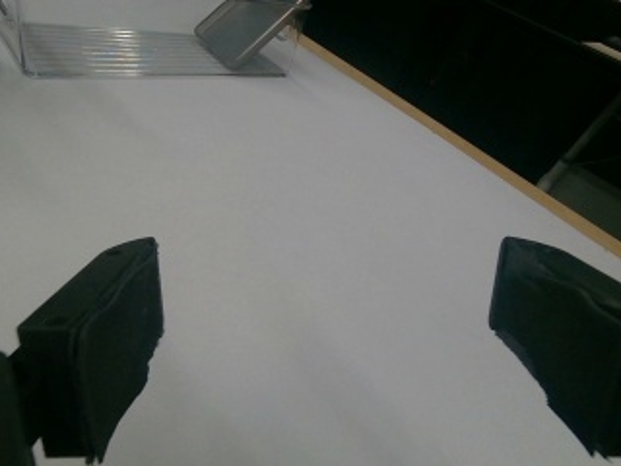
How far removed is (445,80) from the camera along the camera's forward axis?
59.95 inches

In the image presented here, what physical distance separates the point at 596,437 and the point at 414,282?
0.636 ft

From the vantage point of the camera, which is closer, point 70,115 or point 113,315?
point 113,315

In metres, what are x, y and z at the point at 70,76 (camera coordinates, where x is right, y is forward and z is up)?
(-0.180, 0.305, 0.117)

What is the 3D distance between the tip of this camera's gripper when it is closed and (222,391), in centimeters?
9.1

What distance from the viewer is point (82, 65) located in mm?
319

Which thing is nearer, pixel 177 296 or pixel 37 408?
pixel 37 408

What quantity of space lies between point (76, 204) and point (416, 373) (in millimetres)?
195

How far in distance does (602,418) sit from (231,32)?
408mm

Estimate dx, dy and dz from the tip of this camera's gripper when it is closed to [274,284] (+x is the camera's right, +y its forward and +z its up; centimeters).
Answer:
(-2.2, 11.1, -2.1)

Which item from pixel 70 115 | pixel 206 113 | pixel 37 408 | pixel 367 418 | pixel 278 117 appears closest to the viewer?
pixel 37 408

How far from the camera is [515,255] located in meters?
0.09

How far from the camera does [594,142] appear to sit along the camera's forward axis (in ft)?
4.93

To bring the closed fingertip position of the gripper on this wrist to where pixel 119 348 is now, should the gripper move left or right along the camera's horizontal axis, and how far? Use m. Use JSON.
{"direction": "left", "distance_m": 0.036}

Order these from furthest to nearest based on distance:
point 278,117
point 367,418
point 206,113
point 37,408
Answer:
1. point 278,117
2. point 206,113
3. point 367,418
4. point 37,408

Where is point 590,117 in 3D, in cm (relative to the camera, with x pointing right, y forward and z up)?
(95.8, 148.8, 39.6)

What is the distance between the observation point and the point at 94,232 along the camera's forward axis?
0.21 meters

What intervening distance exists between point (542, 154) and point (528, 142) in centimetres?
7.9

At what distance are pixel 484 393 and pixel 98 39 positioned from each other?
386 millimetres

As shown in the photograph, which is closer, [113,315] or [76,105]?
[113,315]

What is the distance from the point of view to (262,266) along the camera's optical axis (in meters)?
0.23

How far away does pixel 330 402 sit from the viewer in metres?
0.18

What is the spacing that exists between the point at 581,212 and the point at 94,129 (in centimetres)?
173.2

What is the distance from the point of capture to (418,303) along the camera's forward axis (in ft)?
0.83

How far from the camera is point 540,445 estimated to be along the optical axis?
206 mm

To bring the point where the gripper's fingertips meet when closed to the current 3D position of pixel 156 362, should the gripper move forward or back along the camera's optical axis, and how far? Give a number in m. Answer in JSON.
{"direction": "forward", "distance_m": 0.057}

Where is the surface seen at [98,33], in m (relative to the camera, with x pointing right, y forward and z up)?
(-0.182, 0.349, 0.170)
